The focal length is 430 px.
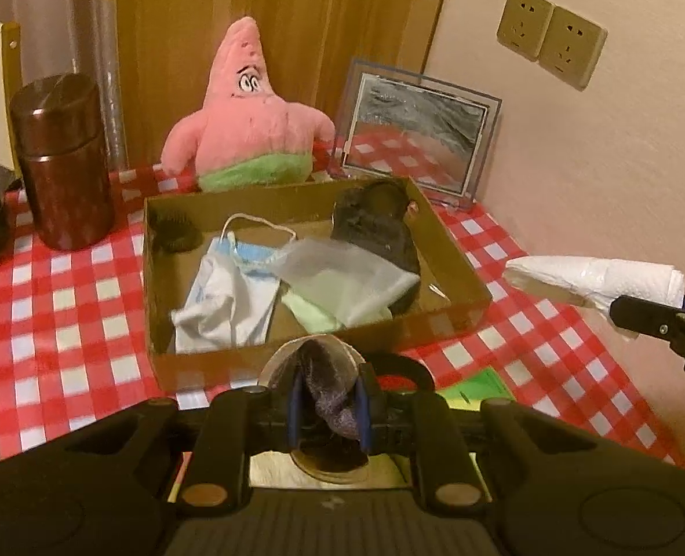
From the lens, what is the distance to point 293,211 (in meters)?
0.544

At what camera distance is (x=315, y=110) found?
0.578 meters

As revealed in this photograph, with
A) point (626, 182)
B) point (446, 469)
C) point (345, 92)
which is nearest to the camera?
point (446, 469)

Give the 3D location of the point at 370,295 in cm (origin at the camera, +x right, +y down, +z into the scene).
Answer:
(2.6, 1.6, 40.8)

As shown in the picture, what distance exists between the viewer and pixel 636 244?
43.9 cm

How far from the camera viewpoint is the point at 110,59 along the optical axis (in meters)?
0.490

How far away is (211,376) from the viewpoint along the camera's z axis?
0.373 m

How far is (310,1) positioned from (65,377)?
1.904 ft

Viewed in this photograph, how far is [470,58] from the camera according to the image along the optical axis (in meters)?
0.602

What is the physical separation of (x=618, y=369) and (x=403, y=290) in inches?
13.10

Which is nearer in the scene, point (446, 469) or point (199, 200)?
point (446, 469)

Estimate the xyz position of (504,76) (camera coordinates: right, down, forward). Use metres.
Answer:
(0.240, -0.296, 0.557)

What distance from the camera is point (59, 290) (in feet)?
1.391

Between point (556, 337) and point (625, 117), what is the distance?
0.290m

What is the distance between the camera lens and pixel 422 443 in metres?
0.078

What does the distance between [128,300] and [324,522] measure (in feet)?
1.471

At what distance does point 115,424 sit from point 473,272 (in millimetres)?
432

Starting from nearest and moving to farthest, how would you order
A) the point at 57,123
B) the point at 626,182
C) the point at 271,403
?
the point at 271,403 < the point at 57,123 < the point at 626,182

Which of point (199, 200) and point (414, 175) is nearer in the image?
point (199, 200)

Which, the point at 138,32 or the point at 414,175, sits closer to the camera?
the point at 138,32

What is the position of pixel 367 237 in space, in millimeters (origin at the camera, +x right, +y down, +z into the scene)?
(32, -52, 554)

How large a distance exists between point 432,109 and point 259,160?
0.851 feet

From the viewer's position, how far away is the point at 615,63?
0.396 meters
